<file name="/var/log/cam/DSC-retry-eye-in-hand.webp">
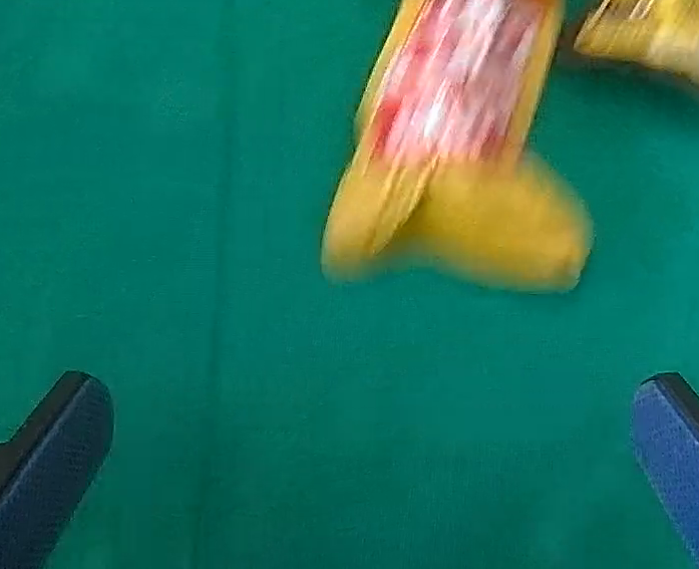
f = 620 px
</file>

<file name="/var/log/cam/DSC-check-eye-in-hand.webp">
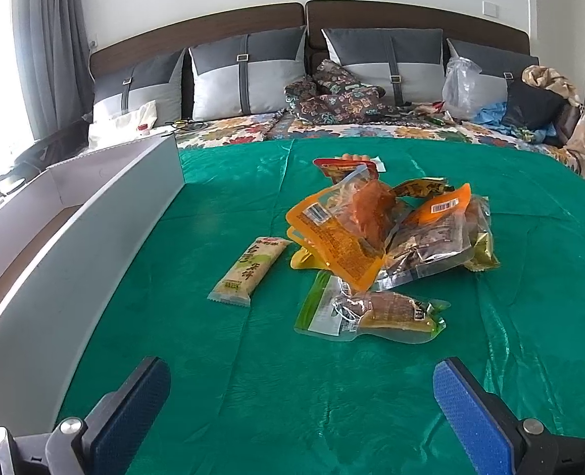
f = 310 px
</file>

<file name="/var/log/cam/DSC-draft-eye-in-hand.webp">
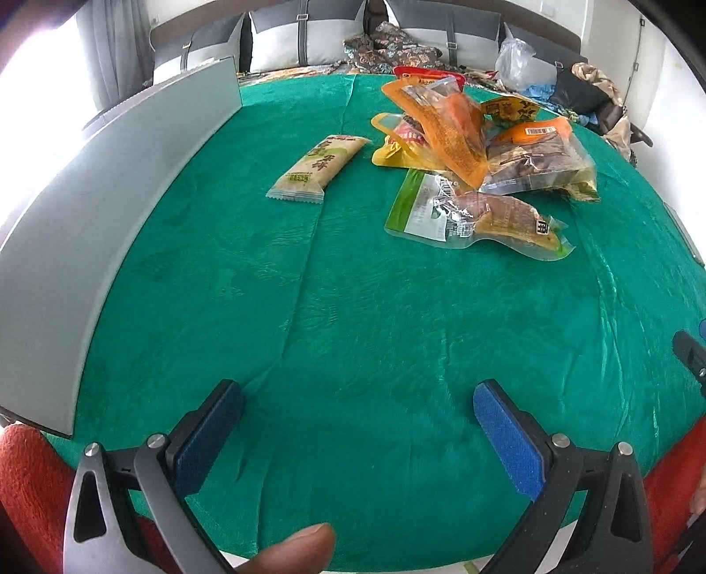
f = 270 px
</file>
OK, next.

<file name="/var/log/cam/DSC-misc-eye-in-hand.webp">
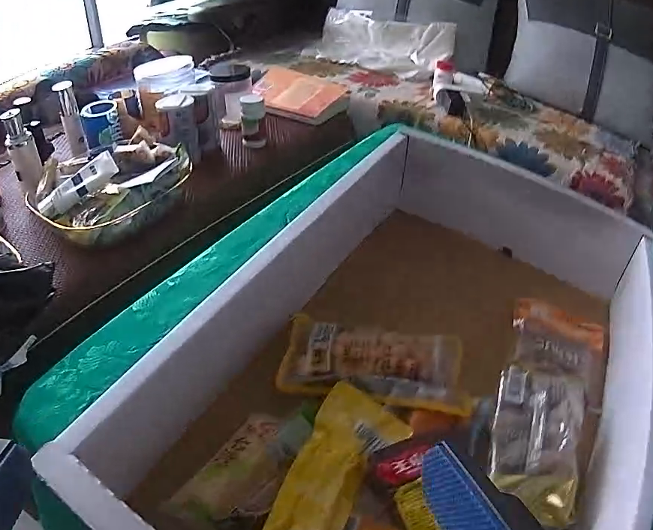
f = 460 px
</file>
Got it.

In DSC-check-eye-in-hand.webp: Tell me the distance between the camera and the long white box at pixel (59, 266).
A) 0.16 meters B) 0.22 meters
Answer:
B)
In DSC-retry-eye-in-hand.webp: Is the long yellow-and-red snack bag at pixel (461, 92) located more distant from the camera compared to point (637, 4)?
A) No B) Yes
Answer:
A)
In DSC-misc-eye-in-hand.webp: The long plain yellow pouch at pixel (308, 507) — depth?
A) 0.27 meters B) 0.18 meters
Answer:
A)
